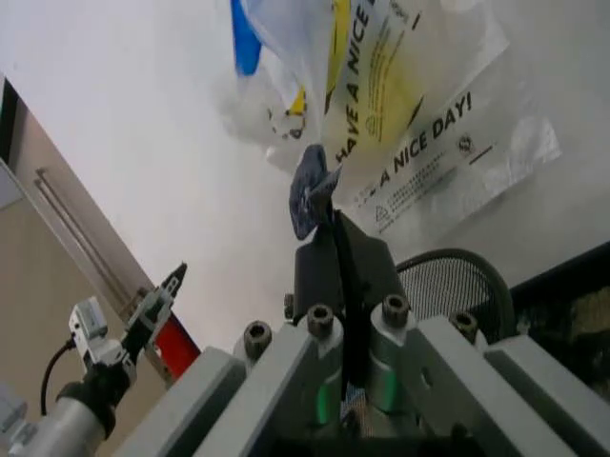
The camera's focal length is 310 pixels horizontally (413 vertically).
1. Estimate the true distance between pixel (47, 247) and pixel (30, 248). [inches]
3.2 in.
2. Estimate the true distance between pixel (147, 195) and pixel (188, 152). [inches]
7.2 in.
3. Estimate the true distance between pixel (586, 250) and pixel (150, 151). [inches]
33.2 in.
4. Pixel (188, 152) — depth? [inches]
27.1 in.
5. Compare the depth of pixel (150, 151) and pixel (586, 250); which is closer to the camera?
Pixel (586, 250).
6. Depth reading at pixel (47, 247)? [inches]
72.8 in.
